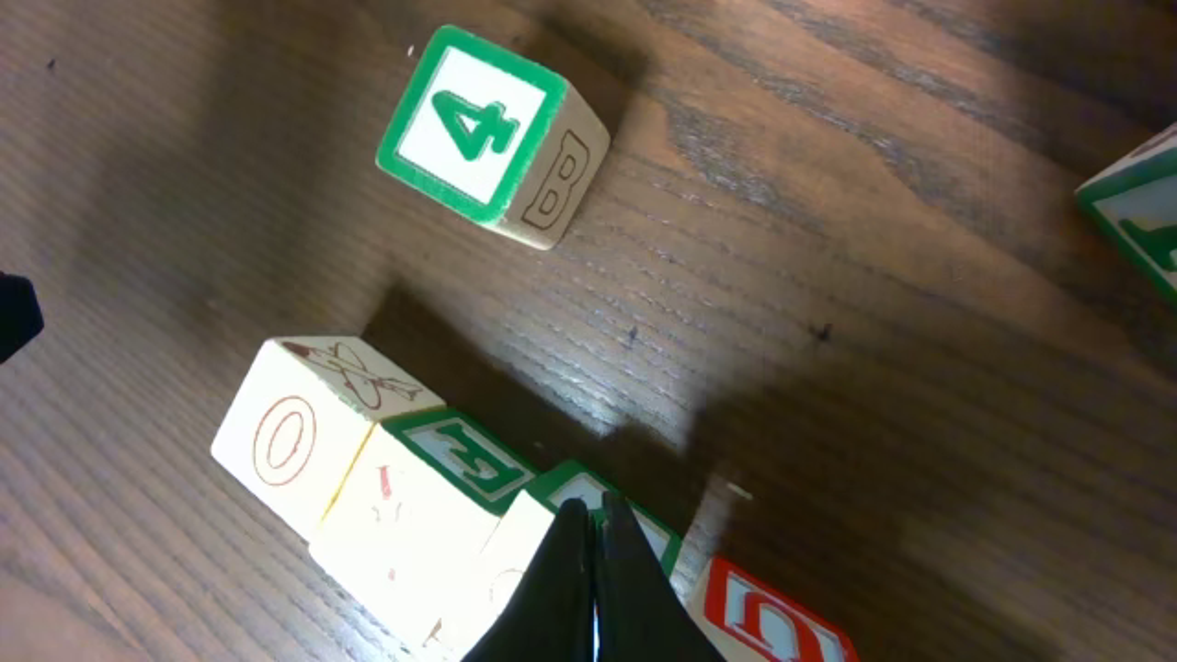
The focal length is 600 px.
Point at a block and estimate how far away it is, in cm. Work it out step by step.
Position in the image: (497, 138)
Edge pixels: (460, 211), (534, 63)
Size in the image = √((534 − 460)² + (211 − 63)²) = 165 px
Real size ≈ 2.9 cm
Distance = focal length × real size ÷ size in the image = 600 × 2.9 ÷ 165 = 10.5 cm
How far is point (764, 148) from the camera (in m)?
0.120
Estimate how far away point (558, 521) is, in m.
0.083
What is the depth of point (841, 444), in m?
0.115
